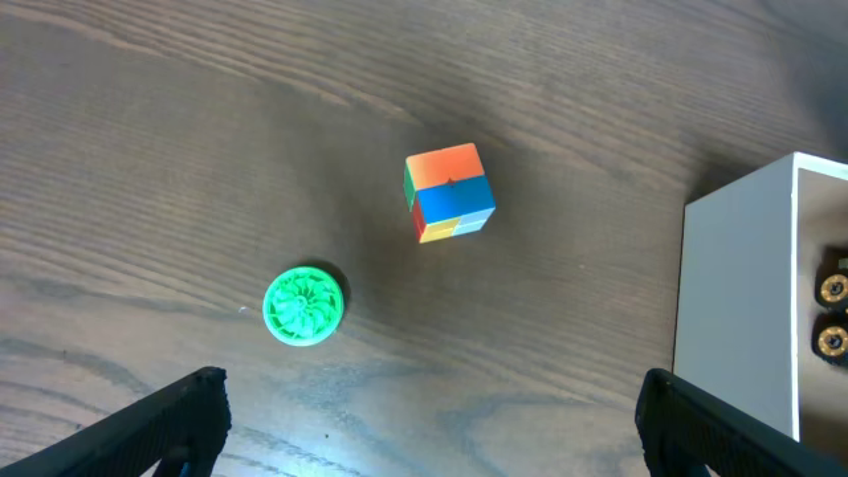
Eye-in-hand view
<question>The multicoloured cube - right of the hand or not?
(A) Yes
(B) No</question>
<answer>A</answer>
<question>find the forward offset of the multicoloured cube from the fingertips along the tool axis
(A) 301 millimetres
(B) 202 millimetres</question>
<answer>B</answer>
<question>How far in the gripper's pointing direction does the green round toy lie beyond the fingertips?
(A) 75 millimetres
(B) 35 millimetres
(C) 352 millimetres
(D) 163 millimetres</question>
<answer>D</answer>
<question>For the green round toy, what's the left/right correction for the gripper?
(A) left 79 millimetres
(B) right 79 millimetres</question>
<answer>A</answer>
